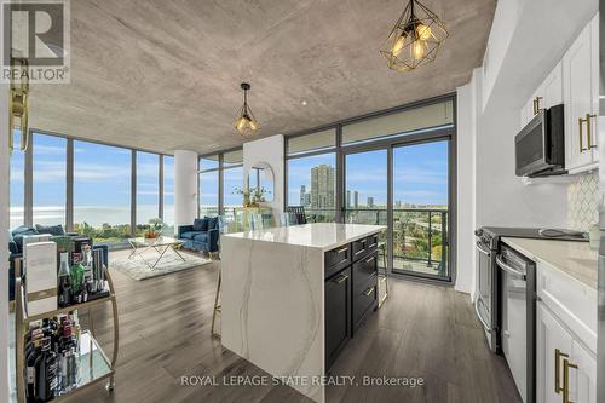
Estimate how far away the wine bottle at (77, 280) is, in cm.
134.2
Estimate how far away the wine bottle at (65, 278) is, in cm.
129.8
